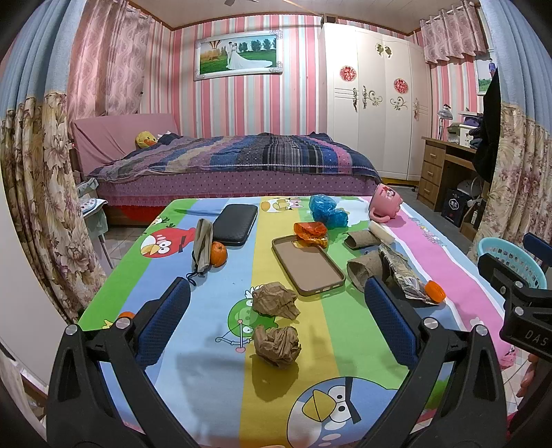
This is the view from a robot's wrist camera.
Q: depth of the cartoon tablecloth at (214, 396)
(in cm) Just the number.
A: 14.7
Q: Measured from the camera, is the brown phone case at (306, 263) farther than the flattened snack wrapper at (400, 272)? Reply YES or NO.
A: YES
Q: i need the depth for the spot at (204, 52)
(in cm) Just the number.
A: 238.1
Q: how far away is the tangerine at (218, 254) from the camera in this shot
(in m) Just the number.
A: 0.335
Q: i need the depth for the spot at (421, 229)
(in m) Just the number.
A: 0.423
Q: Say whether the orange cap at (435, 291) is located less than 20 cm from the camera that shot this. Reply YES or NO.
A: NO
